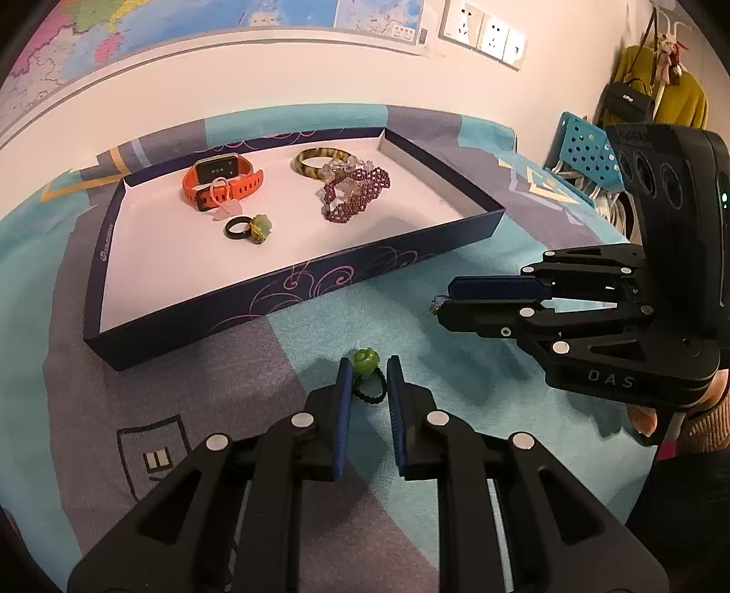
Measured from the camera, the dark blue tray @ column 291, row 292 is 14.1 cm away.
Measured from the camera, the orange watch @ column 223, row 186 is 18.6 cm away.
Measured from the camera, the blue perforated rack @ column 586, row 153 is 57.3 cm away.
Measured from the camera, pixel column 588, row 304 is 19.6 cm away.
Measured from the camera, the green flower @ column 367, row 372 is 13.0 cm away.
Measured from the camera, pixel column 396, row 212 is 22.6 cm away.
